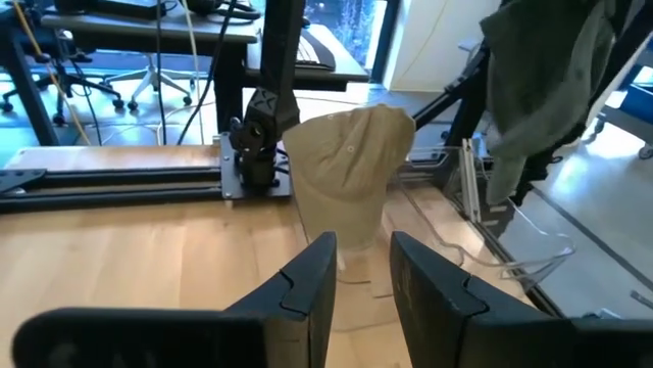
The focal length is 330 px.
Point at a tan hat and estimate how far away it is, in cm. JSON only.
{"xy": [347, 163], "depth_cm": 44.3}
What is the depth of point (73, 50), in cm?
80.5
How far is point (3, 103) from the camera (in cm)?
216.4
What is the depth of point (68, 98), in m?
2.352
